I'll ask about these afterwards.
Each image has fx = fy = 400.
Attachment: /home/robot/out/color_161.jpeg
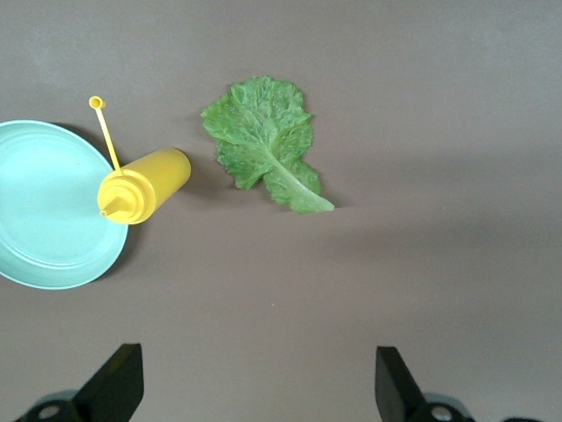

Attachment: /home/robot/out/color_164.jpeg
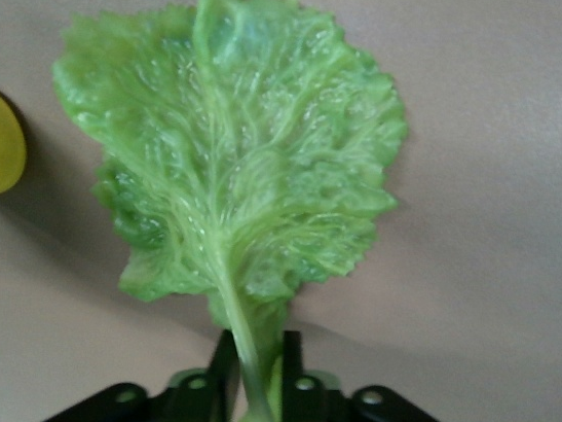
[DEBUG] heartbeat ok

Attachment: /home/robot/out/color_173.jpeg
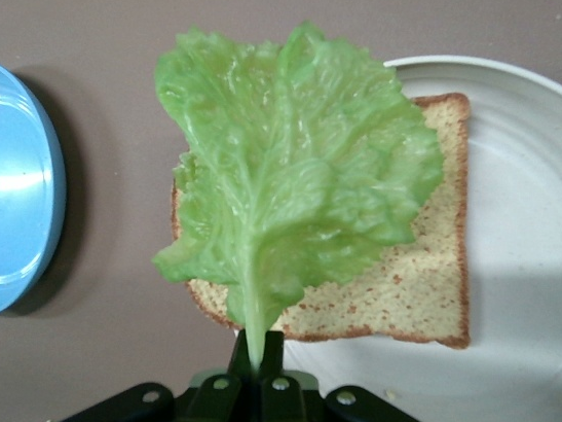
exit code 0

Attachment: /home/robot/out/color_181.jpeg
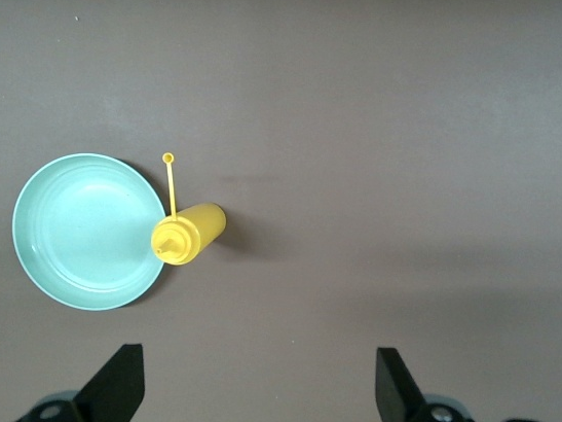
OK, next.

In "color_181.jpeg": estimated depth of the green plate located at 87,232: 519 millimeters
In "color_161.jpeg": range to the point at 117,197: 317 millimeters
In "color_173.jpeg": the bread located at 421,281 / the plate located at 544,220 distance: 63 millimeters
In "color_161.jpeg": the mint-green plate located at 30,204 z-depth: 471 millimeters
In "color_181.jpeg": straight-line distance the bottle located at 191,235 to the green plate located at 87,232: 224 millimeters
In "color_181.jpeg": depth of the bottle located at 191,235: 372 millimeters
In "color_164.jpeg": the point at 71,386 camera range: 202 millimeters
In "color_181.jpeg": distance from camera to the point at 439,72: 484 millimeters
